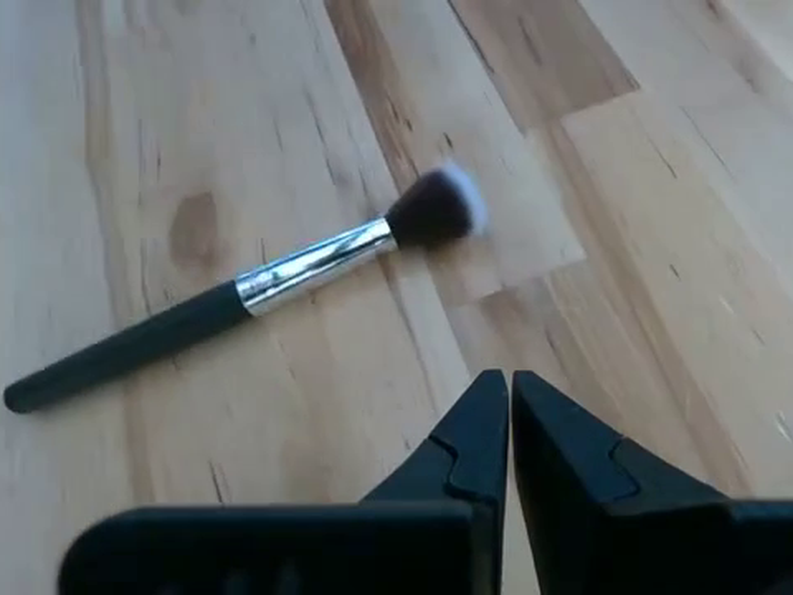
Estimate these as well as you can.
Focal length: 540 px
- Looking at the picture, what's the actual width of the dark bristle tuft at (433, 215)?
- 2.6 cm.
